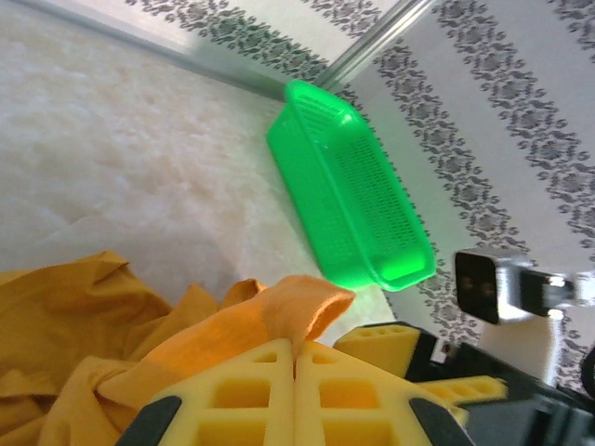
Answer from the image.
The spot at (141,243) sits 37.5 cm from the camera.
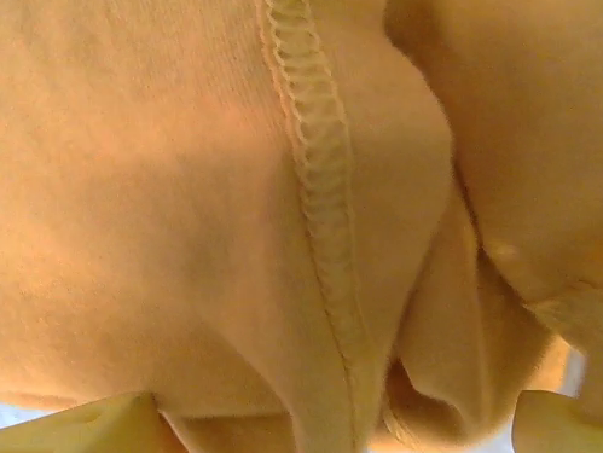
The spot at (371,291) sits 7.5 cm from the camera.
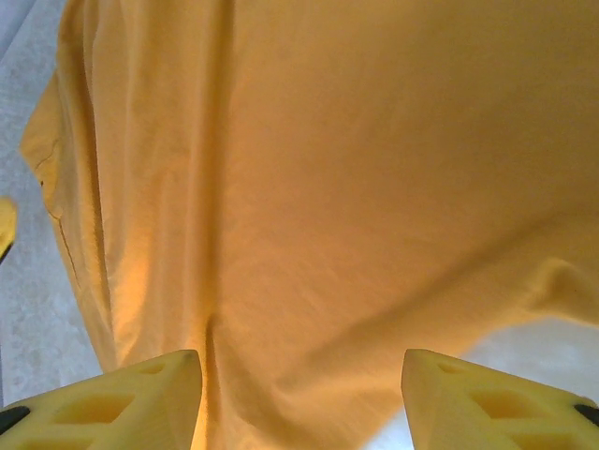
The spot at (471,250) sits 14.4 cm from the camera.
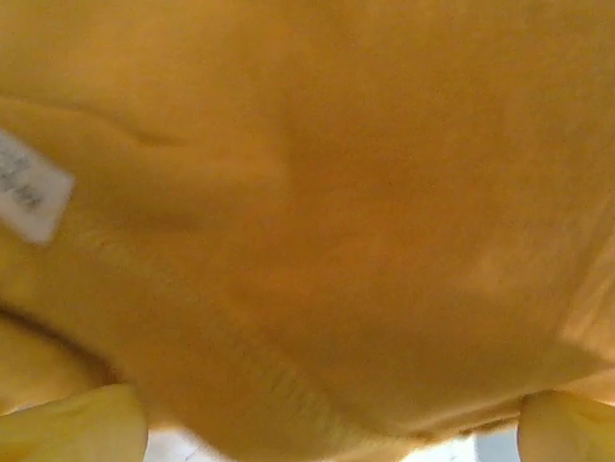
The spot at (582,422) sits 7.4 cm from the camera.
